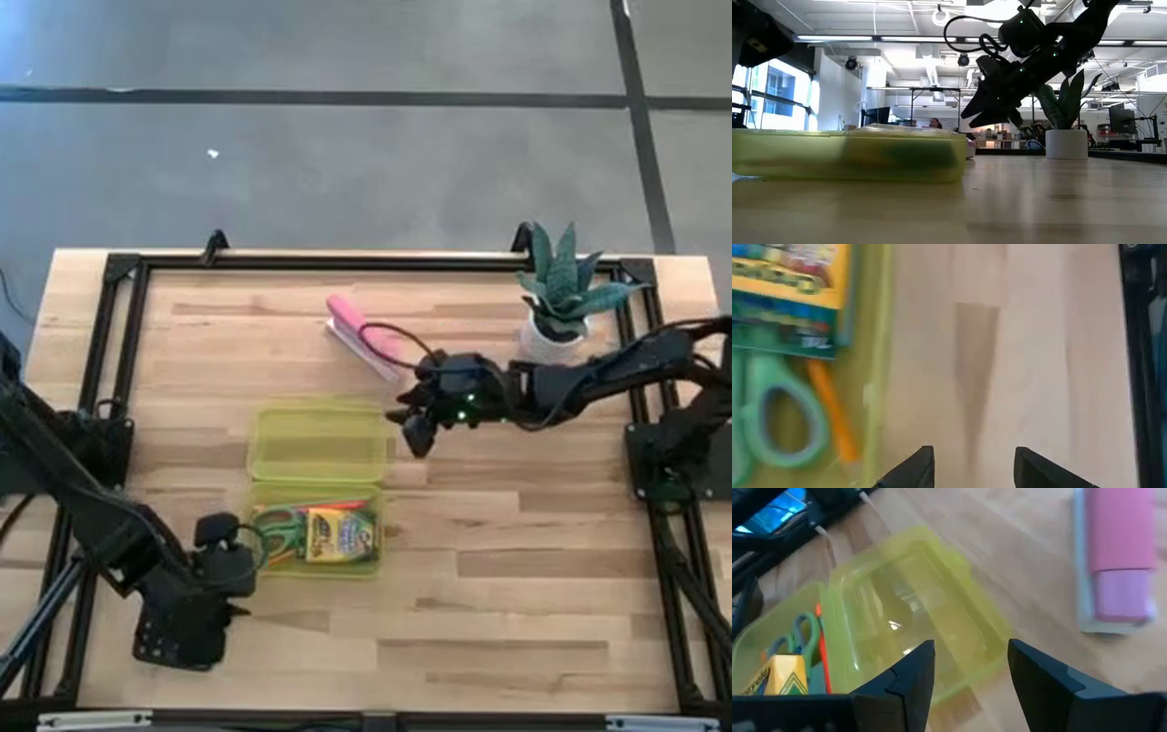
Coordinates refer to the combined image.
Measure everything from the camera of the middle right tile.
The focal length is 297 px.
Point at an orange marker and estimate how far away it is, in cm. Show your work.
Position in the image: (832, 412)
Endpoints: (815, 360), (852, 462)
Size in pixels = sqrt((852 - 815)**2 + (462 - 360)**2) = 109 px
Real size ~ 6.7 cm
Depth = focal length * real size / size in pixels = 297 * 6.7 / 109 = 18.3 cm
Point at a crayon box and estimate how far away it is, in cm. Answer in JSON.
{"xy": [759, 281], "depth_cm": 13.9}
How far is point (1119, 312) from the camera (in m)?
0.245
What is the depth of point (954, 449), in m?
0.207
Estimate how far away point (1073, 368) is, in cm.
23.1
